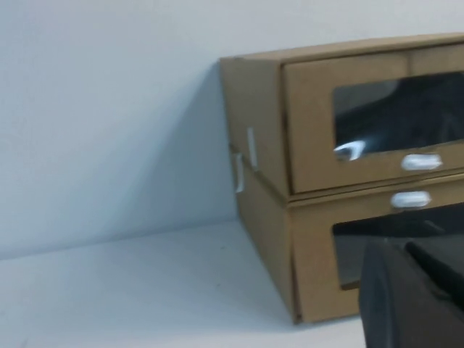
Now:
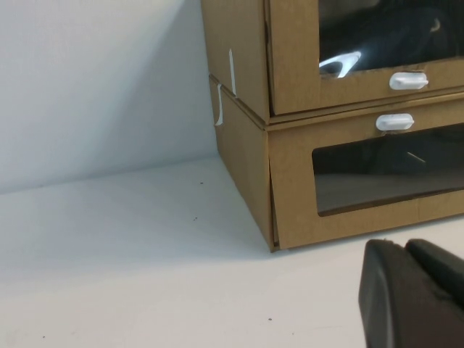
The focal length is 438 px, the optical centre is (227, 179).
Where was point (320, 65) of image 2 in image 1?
[335, 149]
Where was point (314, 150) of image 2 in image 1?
[334, 225]
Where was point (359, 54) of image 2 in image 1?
[372, 138]
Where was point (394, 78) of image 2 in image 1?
[407, 160]
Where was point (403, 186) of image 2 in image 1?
hidden
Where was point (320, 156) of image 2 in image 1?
[340, 231]
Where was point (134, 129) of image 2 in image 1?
[158, 195]
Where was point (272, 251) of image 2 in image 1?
[295, 323]
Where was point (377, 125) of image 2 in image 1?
[393, 203]
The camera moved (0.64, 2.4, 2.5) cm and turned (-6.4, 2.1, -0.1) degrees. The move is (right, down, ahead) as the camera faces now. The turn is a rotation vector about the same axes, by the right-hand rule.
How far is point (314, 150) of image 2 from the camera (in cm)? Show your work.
In image 1: (334, 225)
Lens distortion: small
Corrected for the turn = (334, 225) rotated by (6.4, -2.1, 0.1) degrees = (317, 176)
Disparity in y = 176 - 150 = 26 px
Pixels from centre = 176 - 179 = -3 px
Depth = (focal length * move down - pixels from centre * move ahead) / disparity = (438 * 2.4 - (-3) * 2.5) / 26 = (1051.2 - (-7.5)) / 26 = 1058.7 / 26 = 40.7 cm
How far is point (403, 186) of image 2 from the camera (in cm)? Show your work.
In image 1: hidden, so can't triangulate
Depth ~ 43.8 cm
